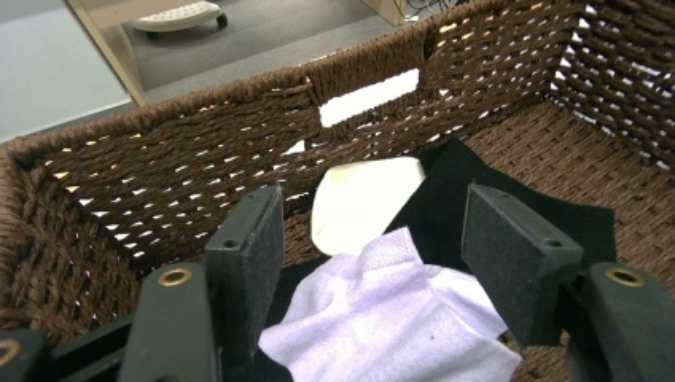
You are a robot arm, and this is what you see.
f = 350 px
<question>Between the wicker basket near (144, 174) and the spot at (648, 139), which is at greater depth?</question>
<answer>spot at (648, 139)</answer>
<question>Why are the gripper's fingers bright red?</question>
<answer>They aren't red; they're black or dark grey.</answer>
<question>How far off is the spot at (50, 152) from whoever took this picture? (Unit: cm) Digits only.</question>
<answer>15.9</answer>
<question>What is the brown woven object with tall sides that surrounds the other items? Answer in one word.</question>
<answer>Basket</answer>
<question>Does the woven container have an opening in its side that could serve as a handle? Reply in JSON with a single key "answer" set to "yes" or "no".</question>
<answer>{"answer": "yes"}</answer>
